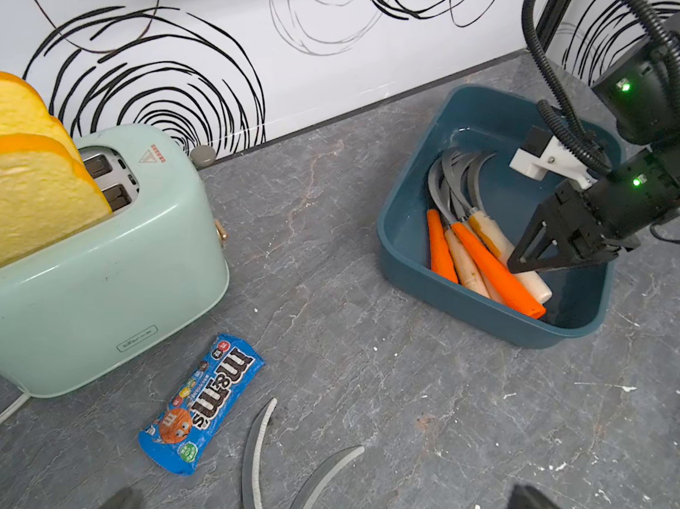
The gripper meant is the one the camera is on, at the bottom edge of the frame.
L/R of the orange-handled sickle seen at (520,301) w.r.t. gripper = Right.
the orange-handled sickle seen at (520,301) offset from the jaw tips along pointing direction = 30 cm.
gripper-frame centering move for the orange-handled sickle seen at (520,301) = Right 21 cm, down 12 cm.
